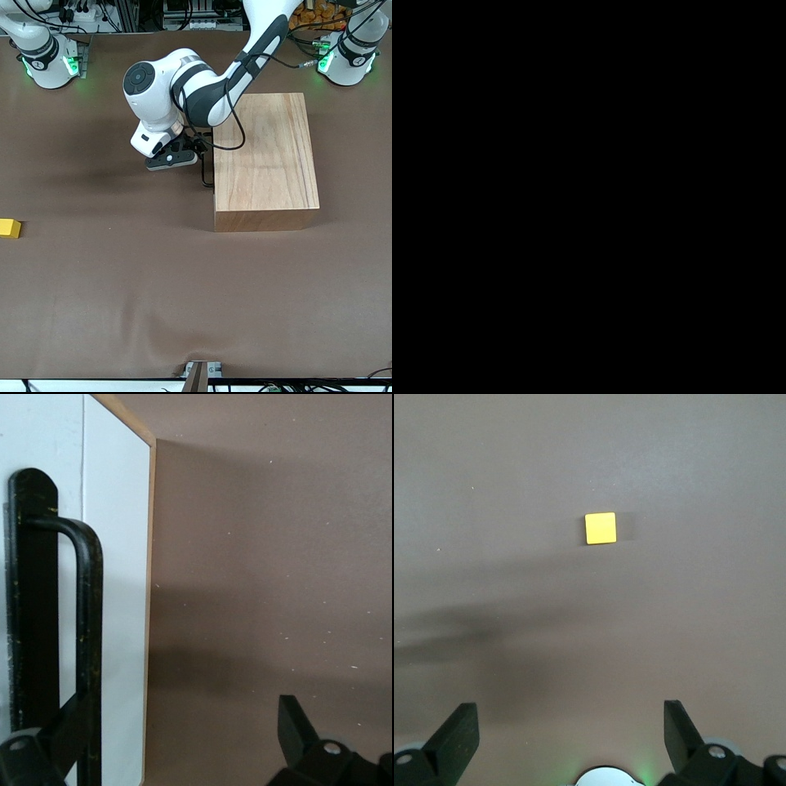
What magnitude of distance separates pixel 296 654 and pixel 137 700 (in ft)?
0.50

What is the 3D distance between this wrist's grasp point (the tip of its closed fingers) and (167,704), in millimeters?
164

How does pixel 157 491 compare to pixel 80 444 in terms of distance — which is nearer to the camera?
pixel 80 444

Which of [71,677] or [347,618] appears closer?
[71,677]

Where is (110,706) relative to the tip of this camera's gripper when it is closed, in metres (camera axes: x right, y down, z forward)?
(-0.061, 0.026, 0.081)

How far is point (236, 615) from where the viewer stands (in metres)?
0.29

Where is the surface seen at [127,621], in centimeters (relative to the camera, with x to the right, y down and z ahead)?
(-5.6, 2.6, 26.4)

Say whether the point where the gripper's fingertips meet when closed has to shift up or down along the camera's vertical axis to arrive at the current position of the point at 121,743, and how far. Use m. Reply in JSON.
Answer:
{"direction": "down", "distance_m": 0.067}

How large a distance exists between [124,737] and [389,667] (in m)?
0.24

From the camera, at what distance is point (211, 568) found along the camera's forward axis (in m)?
0.29

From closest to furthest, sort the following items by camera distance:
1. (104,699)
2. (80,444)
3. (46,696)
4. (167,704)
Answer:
(46,696), (80,444), (104,699), (167,704)

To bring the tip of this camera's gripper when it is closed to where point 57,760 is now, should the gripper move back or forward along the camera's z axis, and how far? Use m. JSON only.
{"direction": "back", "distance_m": 0.048}

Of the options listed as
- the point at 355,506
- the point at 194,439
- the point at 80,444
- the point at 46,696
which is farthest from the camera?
the point at 194,439

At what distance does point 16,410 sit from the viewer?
5.44 inches

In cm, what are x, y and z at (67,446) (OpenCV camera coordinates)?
(-6.9, -7.7, 17.1)

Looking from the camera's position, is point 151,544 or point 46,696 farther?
point 151,544

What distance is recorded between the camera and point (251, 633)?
288 mm

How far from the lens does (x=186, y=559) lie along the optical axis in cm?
29.6

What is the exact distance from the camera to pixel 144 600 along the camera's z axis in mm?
295

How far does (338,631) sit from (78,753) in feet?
0.73

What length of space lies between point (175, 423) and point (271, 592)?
174mm

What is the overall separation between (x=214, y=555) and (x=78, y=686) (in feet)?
0.58

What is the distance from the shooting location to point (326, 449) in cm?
25.6

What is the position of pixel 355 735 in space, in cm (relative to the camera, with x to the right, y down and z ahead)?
(14.2, 13.0, 27.5)

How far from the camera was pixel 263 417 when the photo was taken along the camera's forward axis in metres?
0.27

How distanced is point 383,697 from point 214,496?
0.23 m

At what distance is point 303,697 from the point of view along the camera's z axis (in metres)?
0.28
